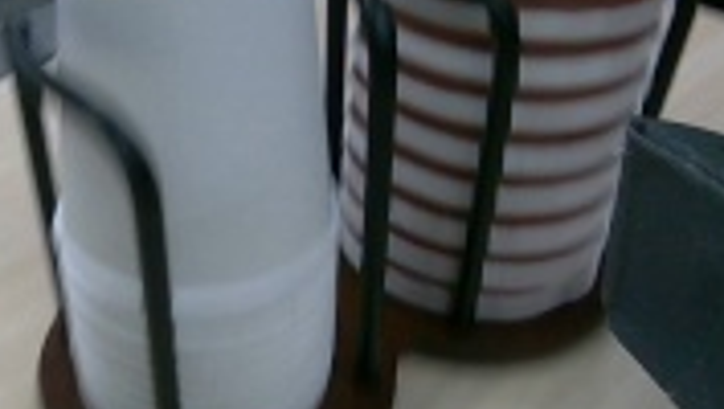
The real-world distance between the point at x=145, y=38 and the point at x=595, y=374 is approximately 18.5 centimetres.
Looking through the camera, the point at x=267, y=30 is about 18.7 centimetres away.
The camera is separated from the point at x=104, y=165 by 19.0 centimetres.
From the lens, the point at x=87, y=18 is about 17.6 centimetres away.
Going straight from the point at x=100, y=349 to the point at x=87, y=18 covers 9.1 centimetres.
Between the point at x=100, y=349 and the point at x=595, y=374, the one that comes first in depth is the point at x=100, y=349.
